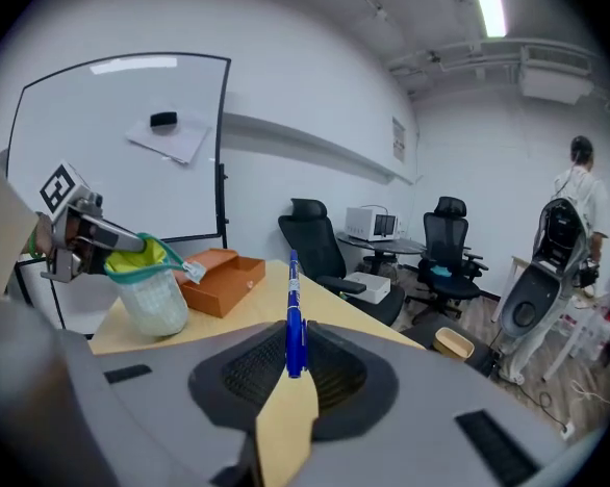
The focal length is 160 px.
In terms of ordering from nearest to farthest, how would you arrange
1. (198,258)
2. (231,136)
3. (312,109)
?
(198,258), (231,136), (312,109)

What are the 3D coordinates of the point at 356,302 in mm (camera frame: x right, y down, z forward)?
(292, 332, 839)

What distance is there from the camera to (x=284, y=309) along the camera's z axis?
35.2cm

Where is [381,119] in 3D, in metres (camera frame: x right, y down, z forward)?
(0.863, -1.389, 1.400)

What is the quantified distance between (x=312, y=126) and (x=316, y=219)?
68.3 centimetres

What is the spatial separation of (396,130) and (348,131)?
3.511 feet

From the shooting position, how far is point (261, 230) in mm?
1088

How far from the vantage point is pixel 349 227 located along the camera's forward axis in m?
1.319

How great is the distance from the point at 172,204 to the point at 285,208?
29.95 inches

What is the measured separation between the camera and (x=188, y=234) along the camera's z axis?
588 millimetres

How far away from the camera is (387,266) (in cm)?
174.7

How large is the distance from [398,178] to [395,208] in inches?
17.15

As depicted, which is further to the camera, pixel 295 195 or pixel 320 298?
pixel 295 195

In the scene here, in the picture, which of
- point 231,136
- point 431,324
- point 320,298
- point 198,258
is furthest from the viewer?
point 231,136

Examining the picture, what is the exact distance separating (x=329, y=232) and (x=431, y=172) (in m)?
2.154

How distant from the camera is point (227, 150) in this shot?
82.0 cm

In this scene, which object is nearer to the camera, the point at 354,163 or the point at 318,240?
the point at 318,240

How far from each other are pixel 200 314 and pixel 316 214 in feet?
3.394

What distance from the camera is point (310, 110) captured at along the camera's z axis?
0.915 m

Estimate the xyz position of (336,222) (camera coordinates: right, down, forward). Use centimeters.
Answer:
(30.8, -20.6, 150.2)

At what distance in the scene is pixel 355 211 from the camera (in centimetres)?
123.8

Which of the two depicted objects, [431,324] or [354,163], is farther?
[354,163]

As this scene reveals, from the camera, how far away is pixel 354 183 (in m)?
1.539
